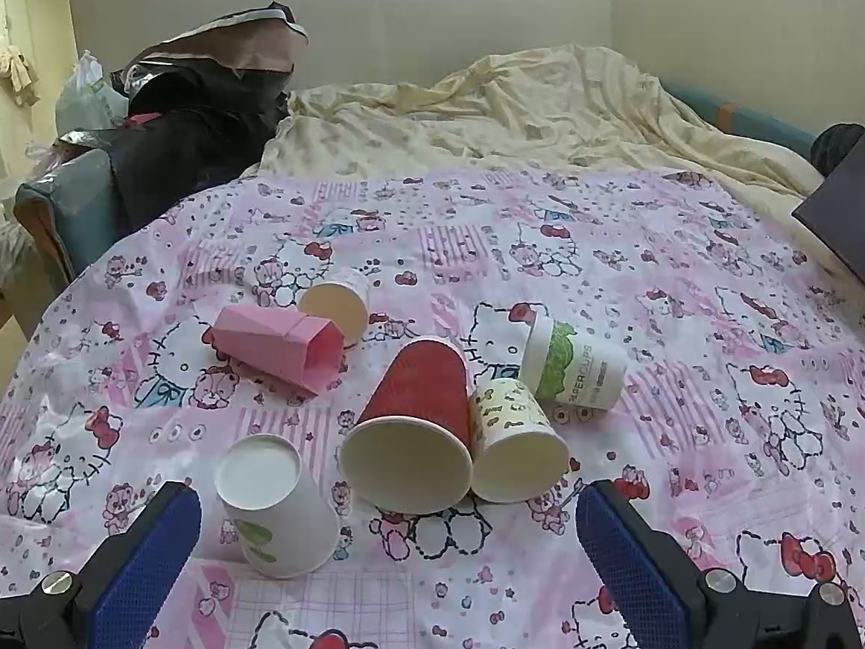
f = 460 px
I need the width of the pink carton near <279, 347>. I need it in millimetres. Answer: 67mm
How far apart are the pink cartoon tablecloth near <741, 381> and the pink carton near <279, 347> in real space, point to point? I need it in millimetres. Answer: 432mm
